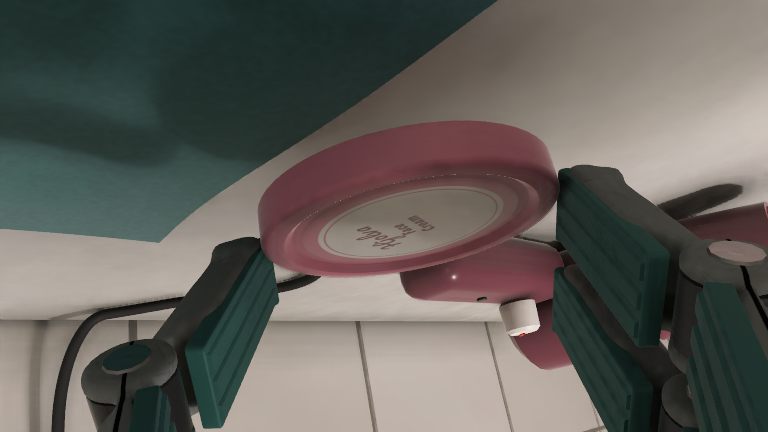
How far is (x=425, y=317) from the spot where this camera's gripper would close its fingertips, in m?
0.427

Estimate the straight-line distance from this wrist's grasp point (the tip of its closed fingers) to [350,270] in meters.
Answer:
0.031

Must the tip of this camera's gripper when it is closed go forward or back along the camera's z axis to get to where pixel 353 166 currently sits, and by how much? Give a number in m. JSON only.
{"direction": "back", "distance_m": 0.026}

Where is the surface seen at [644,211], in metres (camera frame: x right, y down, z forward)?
(0.048, -0.001, 0.103)

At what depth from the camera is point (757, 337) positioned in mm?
67

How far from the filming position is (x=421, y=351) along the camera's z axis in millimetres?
553

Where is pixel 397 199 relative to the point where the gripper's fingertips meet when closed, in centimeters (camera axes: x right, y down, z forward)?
(-0.4, -2.0, -1.3)

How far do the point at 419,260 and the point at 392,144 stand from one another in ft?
0.210

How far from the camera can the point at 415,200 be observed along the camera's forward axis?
0.119m

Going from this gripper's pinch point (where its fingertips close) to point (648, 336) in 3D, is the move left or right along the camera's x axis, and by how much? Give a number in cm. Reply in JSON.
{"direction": "right", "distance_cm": 3.7}

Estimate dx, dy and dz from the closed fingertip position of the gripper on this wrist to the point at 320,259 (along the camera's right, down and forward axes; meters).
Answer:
(-0.023, -0.006, 0.017)

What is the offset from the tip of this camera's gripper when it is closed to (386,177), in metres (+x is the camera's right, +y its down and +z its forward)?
(-0.007, -0.024, -0.027)

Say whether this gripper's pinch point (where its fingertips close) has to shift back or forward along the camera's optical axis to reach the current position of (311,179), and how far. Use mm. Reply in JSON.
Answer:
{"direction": "back", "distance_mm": 22}

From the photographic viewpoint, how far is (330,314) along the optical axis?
457 mm

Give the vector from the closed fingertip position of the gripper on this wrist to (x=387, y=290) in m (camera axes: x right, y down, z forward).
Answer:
(-0.005, 0.038, 0.286)

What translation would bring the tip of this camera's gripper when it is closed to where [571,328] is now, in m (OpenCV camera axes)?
(0.036, 0.009, 0.001)

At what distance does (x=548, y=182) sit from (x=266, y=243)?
0.203 ft

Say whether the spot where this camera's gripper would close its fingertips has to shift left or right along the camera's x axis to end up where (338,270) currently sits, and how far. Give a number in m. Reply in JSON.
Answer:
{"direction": "left", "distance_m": 0.019}

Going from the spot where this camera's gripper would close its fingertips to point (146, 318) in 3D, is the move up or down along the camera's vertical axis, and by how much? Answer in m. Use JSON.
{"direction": "down", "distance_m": 0.050}

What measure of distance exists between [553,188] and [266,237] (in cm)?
6.3
